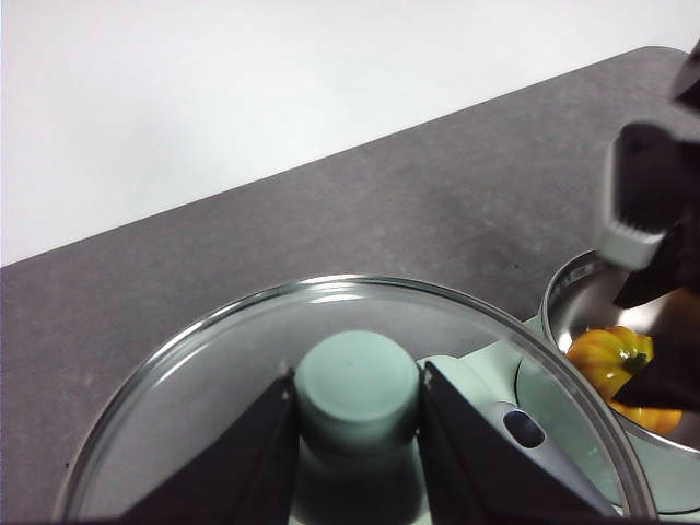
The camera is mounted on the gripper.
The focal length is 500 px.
Operator: Between the pumpkin located at (613,356) and the point at (491,463), which is nearer the lens?
A. the pumpkin located at (613,356) B. the point at (491,463)
Robot: B
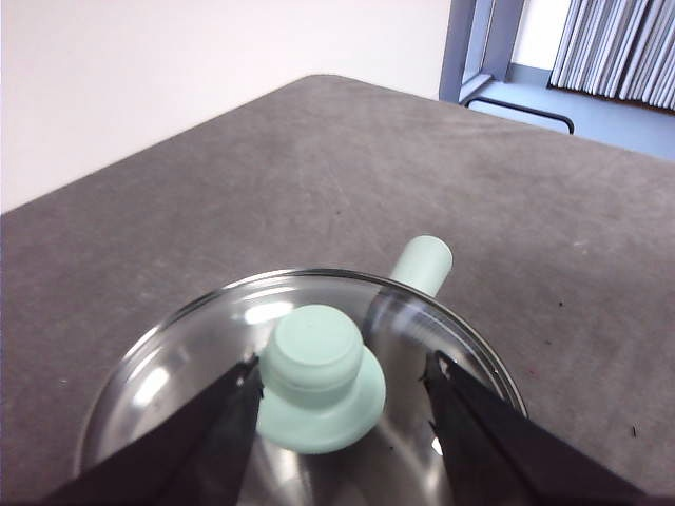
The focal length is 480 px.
Operator: Between the point at (595,72) and the mint knob located at (316,374), which is nearer the lens?
A. the point at (595,72) B. the mint knob located at (316,374)
Robot: B
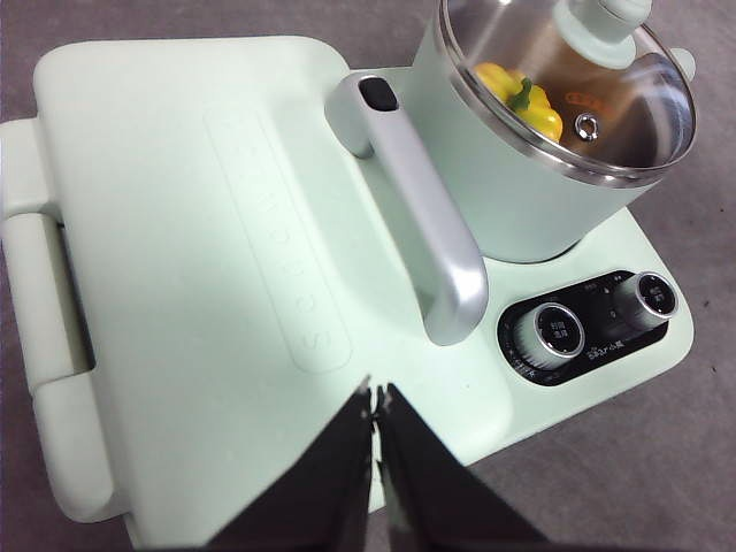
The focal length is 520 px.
Operator: Between the point at (133,346) and the pumpkin located at (523,102), which is nearer the lens?
A. the pumpkin located at (523,102) B. the point at (133,346)
Robot: B
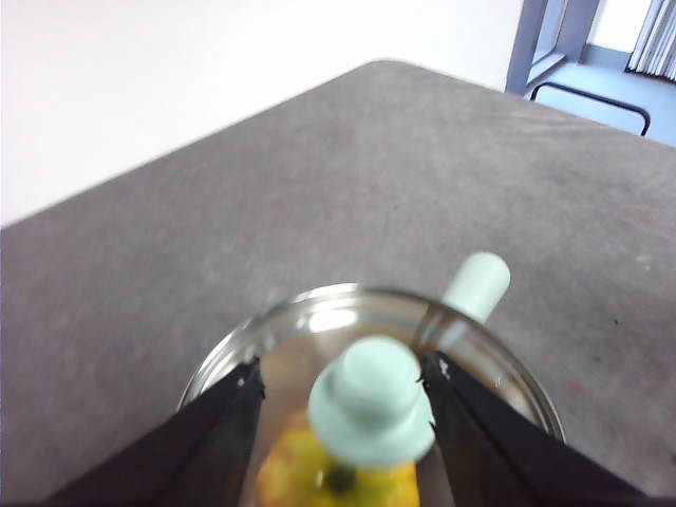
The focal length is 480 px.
Operator: Between the knob located at (369,402) and the lid located at (306,327), which is nearer the lens?
A. the lid B. the knob
Robot: B
